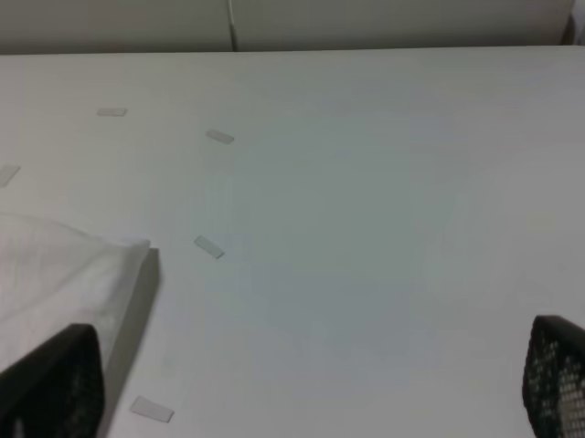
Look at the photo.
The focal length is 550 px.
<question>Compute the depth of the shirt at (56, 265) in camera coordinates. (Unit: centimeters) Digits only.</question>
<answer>41.2</answer>
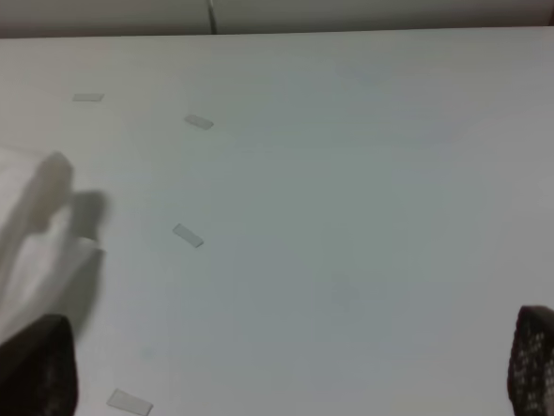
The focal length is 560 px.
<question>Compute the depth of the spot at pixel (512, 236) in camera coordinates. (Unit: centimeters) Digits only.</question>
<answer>41.2</answer>
